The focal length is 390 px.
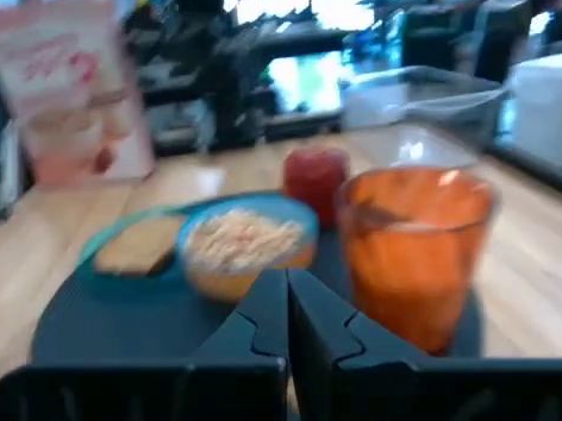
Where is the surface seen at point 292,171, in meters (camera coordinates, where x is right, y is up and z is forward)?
(0.011, 0.040, 0.407)

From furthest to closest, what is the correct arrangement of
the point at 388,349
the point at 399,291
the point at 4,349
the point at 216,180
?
the point at 216,180, the point at 4,349, the point at 399,291, the point at 388,349

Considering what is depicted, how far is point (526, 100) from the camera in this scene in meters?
2.395

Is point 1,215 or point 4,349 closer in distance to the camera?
point 4,349

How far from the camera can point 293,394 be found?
9.76 inches

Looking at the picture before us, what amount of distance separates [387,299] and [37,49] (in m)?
0.592

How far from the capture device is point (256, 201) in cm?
38.3

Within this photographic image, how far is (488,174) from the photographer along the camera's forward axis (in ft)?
1.715

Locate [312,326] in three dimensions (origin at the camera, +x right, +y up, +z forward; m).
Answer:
(0.006, -0.023, 0.076)

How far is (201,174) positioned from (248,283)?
13.82 inches

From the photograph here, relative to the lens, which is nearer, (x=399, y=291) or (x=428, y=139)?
(x=399, y=291)

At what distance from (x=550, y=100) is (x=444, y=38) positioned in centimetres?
237.2

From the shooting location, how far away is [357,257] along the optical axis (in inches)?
9.36

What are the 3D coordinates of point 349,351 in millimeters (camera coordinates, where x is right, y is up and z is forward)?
(11, -22, 62)

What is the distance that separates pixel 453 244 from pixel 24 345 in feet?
1.088

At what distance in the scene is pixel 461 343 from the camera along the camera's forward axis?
0.909ft

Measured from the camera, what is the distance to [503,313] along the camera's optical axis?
0.999ft

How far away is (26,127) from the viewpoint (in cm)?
58.4

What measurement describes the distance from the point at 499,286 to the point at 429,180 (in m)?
0.134

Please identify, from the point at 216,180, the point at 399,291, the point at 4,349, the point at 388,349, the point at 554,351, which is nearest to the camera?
the point at 388,349

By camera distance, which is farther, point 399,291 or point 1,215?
point 1,215

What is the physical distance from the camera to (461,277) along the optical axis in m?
0.222

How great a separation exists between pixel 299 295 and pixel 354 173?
0.490m
